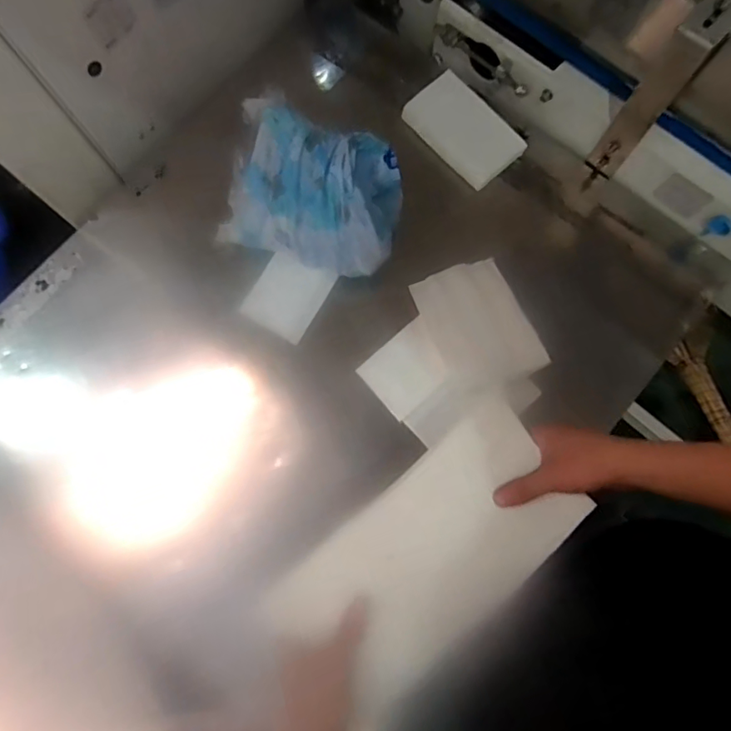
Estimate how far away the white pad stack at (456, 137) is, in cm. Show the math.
Endpoints: (421, 89), (503, 170)
Physical size ≈ 16.1 cm
Size in the image = √((503 - 421)² + (170 - 89)²) = 115 px
Focal length ≈ 530 px
Depth = focal length · physical size / size in the image = 530 · 16.1 / 115 = 74.2 cm
